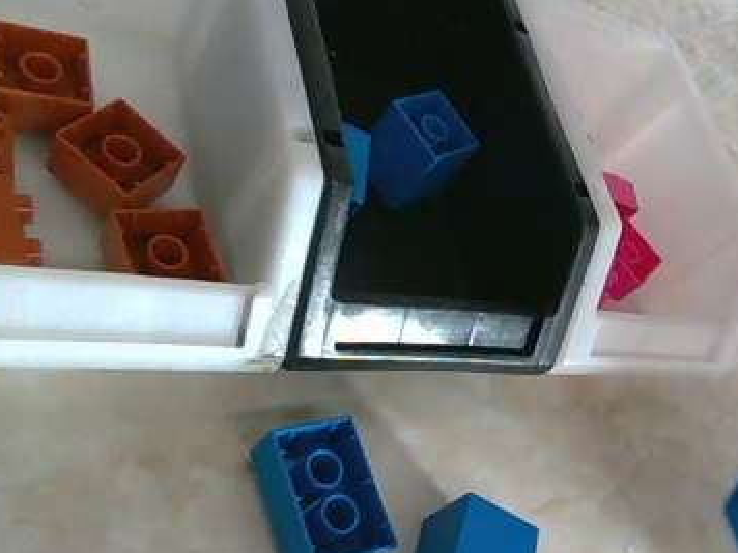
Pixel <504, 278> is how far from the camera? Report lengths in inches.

13.8 inches

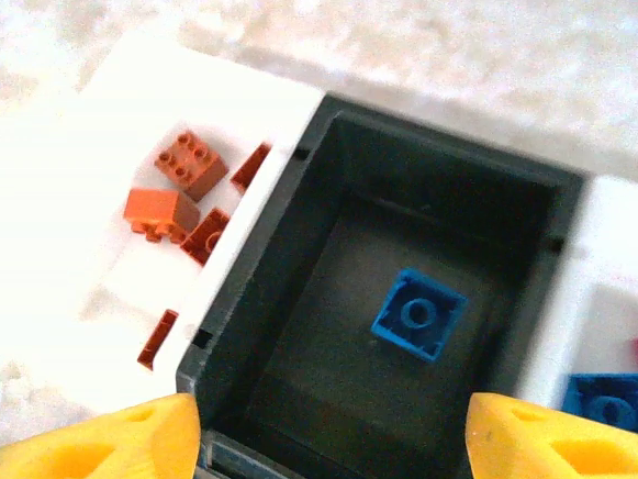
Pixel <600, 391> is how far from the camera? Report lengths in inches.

7.0 inches

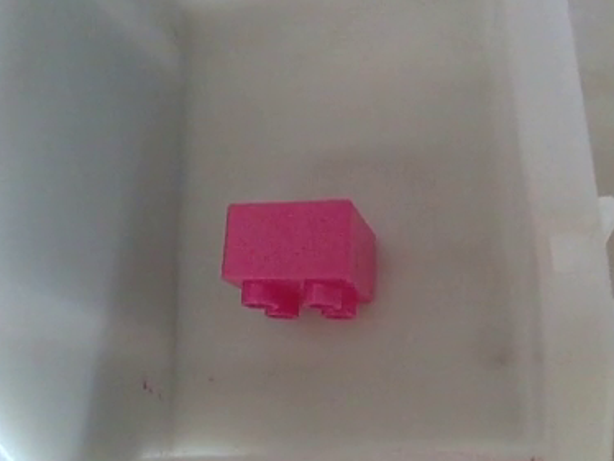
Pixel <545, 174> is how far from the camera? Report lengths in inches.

3.8 inches

